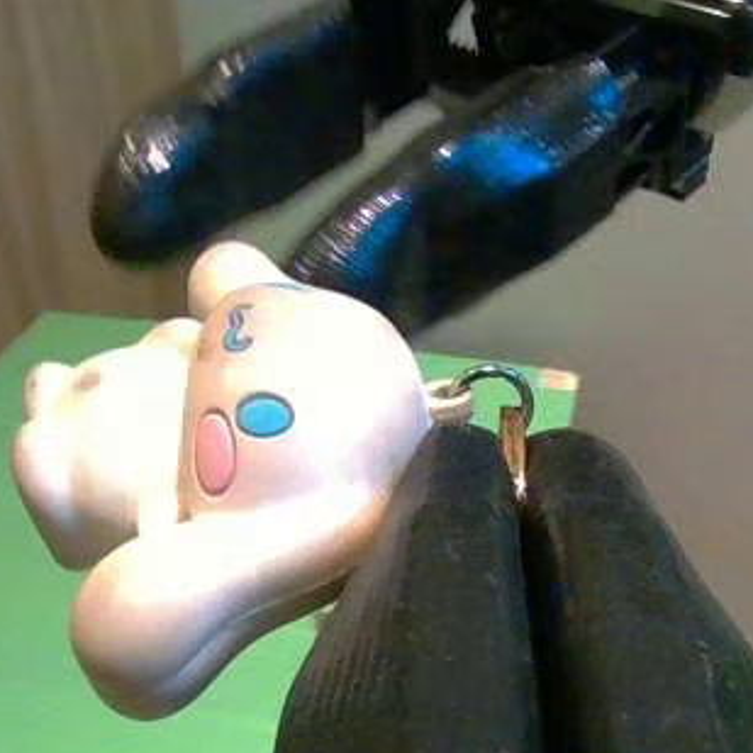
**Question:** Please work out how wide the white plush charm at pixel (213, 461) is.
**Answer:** About 5 cm

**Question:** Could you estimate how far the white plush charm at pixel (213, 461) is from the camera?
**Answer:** About 10 cm

